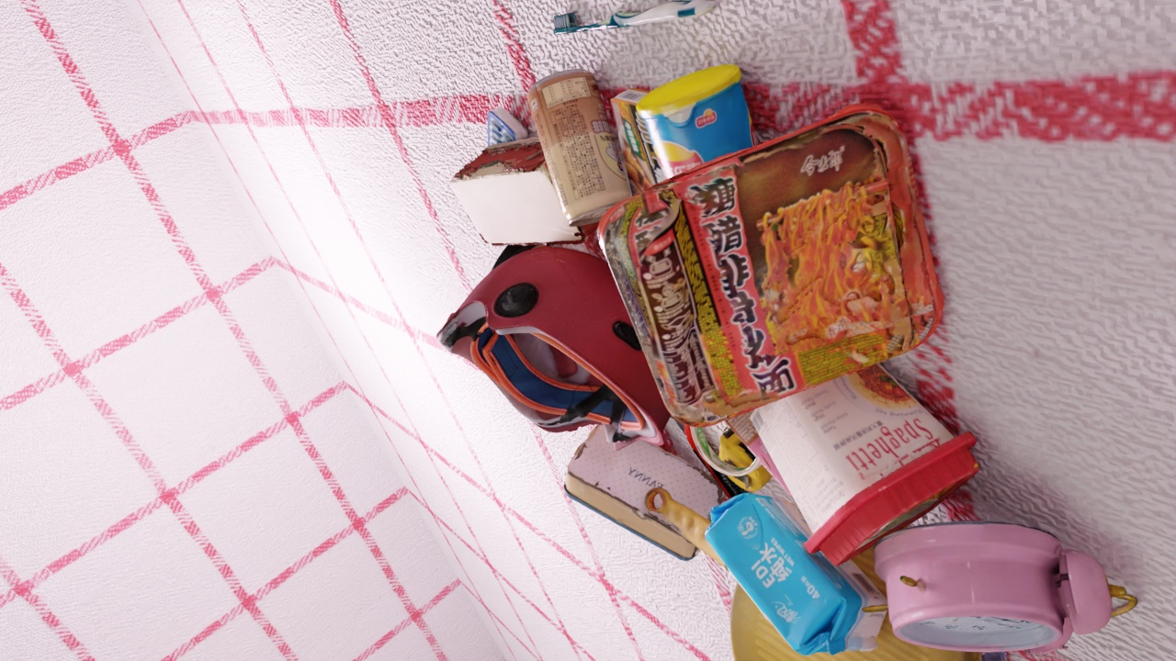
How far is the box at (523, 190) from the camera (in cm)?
79.2
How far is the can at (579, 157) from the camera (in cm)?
68.6
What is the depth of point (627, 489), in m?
0.904
